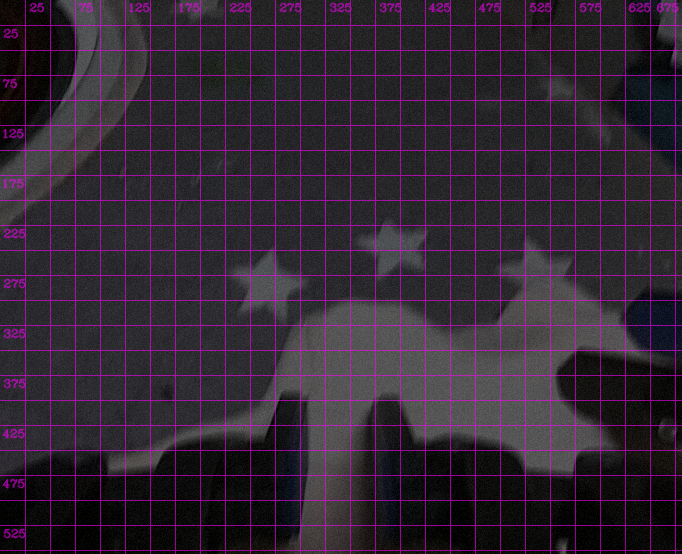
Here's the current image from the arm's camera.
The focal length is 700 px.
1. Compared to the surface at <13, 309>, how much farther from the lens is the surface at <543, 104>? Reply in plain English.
Just about 113 millimeters.
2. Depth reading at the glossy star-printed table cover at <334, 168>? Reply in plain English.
Looks like 255 millimeters.
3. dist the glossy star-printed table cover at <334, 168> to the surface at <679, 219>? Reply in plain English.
It's about 148 millimeters.
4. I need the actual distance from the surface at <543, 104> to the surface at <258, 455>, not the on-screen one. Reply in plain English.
It's about 246 millimeters.
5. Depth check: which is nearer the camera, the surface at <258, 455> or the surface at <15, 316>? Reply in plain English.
The surface at <258, 455>, I think.
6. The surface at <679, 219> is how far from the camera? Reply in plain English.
Roughly 268 millimeters.
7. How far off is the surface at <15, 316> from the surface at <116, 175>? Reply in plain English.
My estimate is 69 millimeters.
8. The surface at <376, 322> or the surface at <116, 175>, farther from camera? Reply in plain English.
The surface at <116, 175>, by depth.
